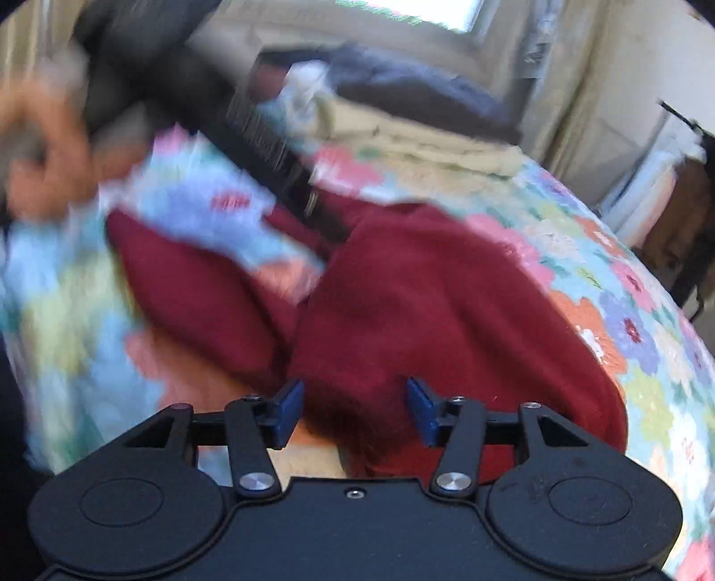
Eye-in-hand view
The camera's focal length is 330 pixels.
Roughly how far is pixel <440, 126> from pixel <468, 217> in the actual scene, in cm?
Approximately 19.4 cm
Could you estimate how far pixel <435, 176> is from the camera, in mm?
Approximately 548 mm
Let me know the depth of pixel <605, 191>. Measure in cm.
Approximately 97.8 cm
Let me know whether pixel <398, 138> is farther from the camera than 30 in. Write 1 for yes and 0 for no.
0
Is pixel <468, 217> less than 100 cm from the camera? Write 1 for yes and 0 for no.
1
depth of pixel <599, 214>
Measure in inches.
Approximately 36.5 in
